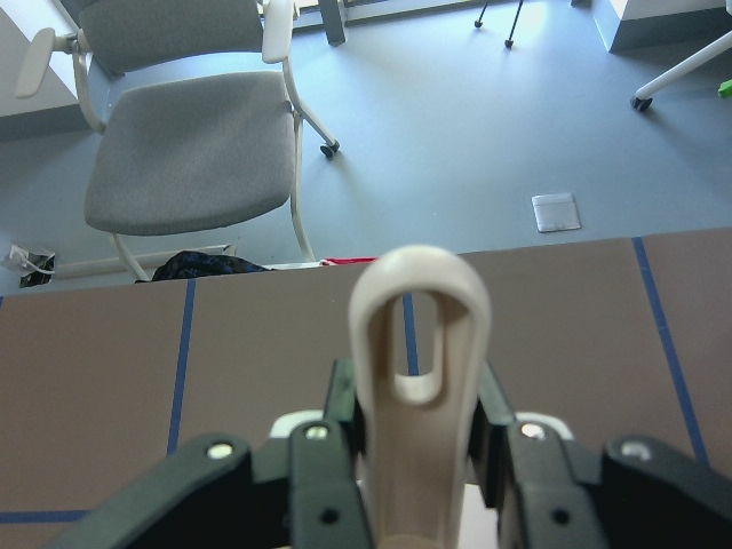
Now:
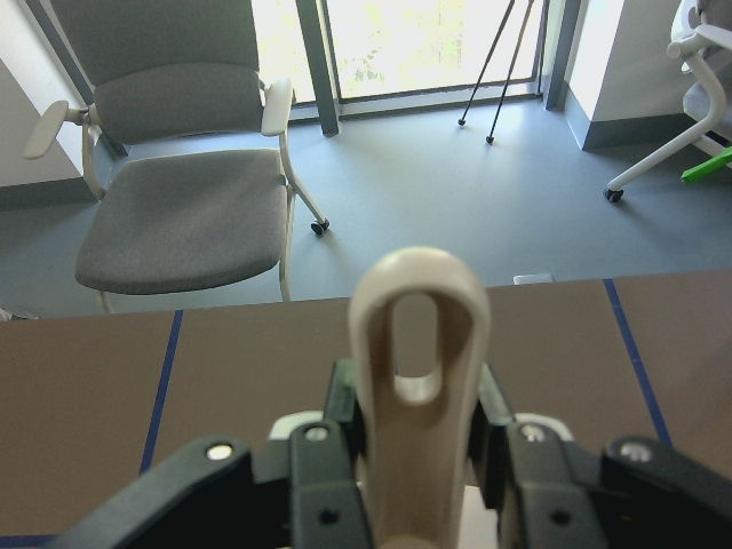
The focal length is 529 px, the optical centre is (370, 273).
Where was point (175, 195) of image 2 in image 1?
[177, 127]
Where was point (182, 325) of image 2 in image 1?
[196, 296]
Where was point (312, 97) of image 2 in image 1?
[315, 3]
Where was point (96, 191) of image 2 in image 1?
[95, 125]
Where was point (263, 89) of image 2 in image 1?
[261, 4]
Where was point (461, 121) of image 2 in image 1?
[478, 23]
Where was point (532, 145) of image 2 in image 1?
[555, 48]
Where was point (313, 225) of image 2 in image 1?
[323, 148]
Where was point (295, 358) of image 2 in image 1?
[312, 329]
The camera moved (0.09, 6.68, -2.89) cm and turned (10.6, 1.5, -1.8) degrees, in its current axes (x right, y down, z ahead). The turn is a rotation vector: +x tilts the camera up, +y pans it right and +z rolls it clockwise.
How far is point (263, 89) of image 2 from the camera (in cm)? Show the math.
Match in image 1: (261, 4)
Lens distortion: small
Corrected for the turn = (261, 4) rotated by (-10.6, -1.5, 1.8) degrees = (261, 114)
Disparity in y = 114 - 89 = 25 px
Pixels from centre = 114 - 273 = -159 px
Depth = (focal length * move down - pixels from centre * move ahead) / disparity = (529 * 6.68 - (-159) * (-2.89)) / 25 = (3533.72 - 459.51) / 25 = 3074.21 / 25 = 123.0 cm
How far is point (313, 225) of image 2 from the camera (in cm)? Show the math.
Match in image 1: (323, 148)
Lens distortion: small
Corrected for the turn = (323, 148) rotated by (-10.6, -1.5, 1.8) degrees = (313, 246)
Disparity in y = 246 - 225 = 21 px
Pixels from centre = 246 - 273 = -27 px
Depth = (focal length * move down - pixels from centre * move ahead) / disparity = (529 * 6.68 - (-27) * (-2.89)) / 21 = (3533.72 - 78.03) / 21 = 3455.69 / 21 = 164.6 cm
